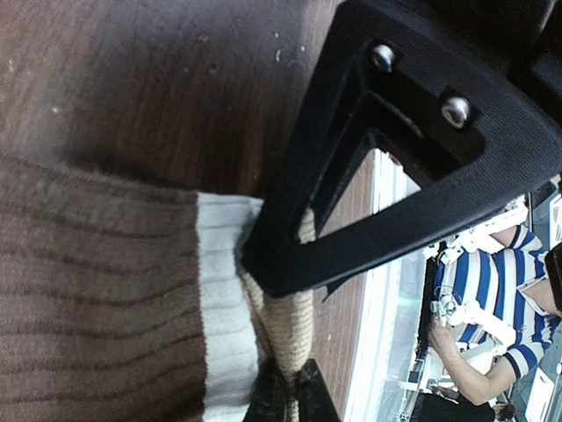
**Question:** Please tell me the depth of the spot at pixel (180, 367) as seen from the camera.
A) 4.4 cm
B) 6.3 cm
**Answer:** B)

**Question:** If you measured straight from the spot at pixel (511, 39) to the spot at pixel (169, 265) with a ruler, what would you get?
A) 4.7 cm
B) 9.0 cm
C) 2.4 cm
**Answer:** B)

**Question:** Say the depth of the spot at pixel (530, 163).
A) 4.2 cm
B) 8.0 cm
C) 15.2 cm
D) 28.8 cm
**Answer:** A)

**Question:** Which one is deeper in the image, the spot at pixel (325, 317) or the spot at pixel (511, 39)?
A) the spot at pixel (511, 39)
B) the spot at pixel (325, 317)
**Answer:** B)

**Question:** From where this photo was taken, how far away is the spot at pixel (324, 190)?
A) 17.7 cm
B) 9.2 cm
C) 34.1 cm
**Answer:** B)

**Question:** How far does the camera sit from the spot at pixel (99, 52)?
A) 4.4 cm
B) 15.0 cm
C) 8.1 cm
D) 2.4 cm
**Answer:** A)

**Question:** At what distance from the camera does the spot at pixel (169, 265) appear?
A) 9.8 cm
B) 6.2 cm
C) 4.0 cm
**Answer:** B)

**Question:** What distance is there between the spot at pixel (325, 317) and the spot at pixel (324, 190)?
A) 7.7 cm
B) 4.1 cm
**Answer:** A)

